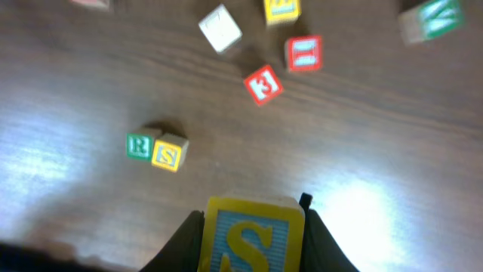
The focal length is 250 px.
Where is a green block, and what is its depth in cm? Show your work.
Position in the image: (139, 139)
Opposite edges: (126, 142), (153, 145)
Size in the image = √((153 - 126)² + (145 - 142)²) = 27 px
Real size ≈ 3.1 cm
Depth = focal length · real size / size in the image = 250 · 3.1 / 27 = 28.7 cm
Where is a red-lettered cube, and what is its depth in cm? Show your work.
Position in the image: (262, 82)
Opposite edges: (255, 72), (272, 99)
Size in the image = √((272 - 255)² + (99 - 72)²) = 32 px
Real size ≈ 3.2 cm
Depth = focal length · real size / size in the image = 250 · 3.2 / 32 = 25.0 cm
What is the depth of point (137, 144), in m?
0.28
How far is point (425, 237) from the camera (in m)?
0.32
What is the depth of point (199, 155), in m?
0.31
